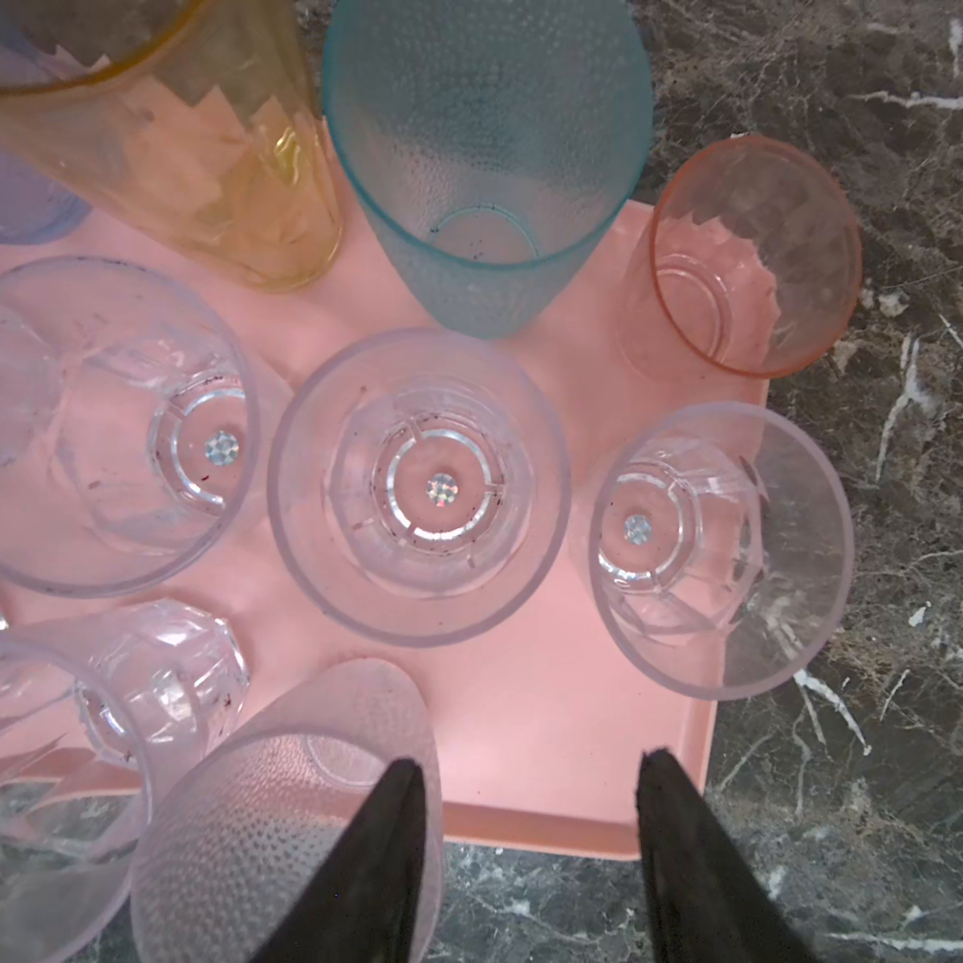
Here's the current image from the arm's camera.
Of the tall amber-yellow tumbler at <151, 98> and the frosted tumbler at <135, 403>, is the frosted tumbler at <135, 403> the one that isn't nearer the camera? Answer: yes
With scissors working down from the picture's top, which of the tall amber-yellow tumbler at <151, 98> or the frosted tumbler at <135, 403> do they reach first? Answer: the tall amber-yellow tumbler
